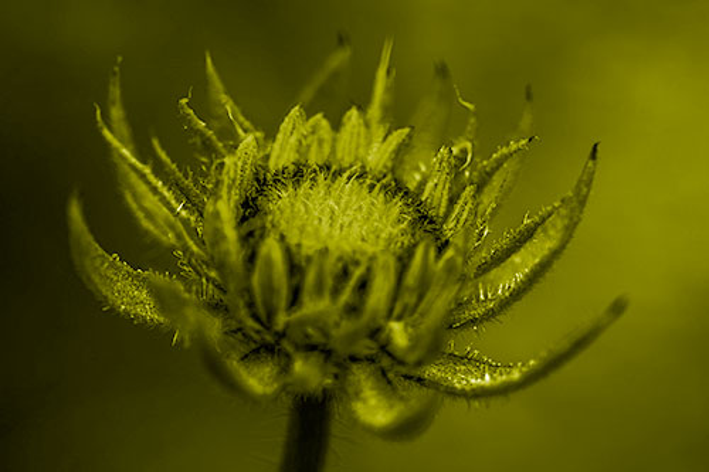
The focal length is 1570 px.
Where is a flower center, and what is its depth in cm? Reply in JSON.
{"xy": [341, 216], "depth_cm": 12.5}
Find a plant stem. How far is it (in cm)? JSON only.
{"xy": [306, 435], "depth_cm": 11.9}
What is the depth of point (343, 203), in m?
0.127
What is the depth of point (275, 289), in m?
0.117
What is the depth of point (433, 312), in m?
0.114
